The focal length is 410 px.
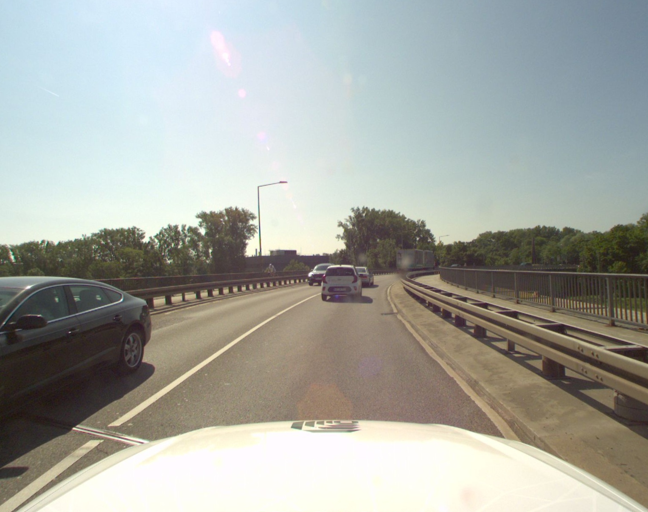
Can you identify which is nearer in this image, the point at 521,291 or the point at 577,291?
the point at 577,291

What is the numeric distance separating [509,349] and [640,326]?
10.8ft

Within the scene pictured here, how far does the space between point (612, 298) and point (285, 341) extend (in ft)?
20.8

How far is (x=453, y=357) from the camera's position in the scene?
6115 mm

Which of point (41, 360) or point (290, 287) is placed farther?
point (290, 287)

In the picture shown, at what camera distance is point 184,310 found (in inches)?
521

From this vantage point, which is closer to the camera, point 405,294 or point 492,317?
point 492,317

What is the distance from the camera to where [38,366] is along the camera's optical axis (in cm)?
397

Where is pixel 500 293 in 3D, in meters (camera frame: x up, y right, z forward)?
(-1.25, 6.09, 14.28)

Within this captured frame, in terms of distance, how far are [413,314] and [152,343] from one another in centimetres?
693

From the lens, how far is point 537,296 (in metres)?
11.3

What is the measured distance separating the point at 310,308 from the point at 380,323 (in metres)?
4.04

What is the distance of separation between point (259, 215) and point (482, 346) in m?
30.8

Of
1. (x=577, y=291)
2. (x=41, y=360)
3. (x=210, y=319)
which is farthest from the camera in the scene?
(x=210, y=319)

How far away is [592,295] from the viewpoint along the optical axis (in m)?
8.65

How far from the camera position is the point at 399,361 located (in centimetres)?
617

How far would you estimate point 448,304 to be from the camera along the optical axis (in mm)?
8553

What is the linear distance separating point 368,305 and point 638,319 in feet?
27.2

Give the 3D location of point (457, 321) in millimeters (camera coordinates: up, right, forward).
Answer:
(-1367, 2842, 8796)

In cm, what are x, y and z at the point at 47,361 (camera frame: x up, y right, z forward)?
(-105, -282, 414)

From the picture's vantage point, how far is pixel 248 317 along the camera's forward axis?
1131 centimetres

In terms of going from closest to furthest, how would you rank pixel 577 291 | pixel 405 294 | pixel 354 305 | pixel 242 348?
pixel 242 348, pixel 577 291, pixel 354 305, pixel 405 294

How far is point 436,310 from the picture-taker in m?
11.4
